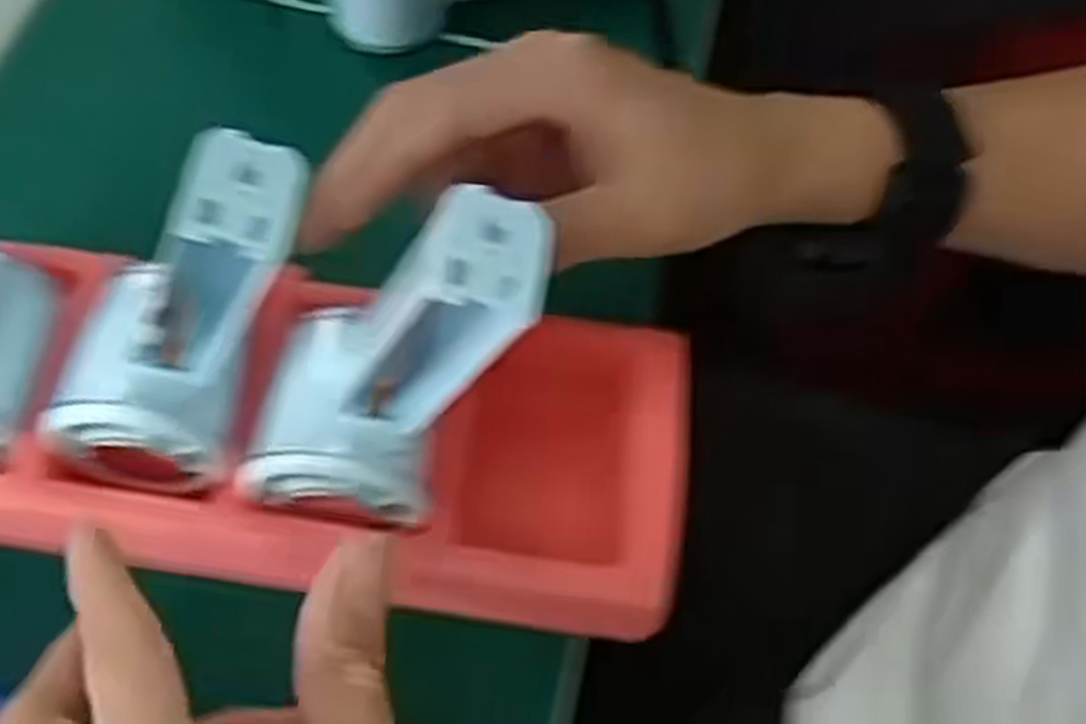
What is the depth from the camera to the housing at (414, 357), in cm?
32.0
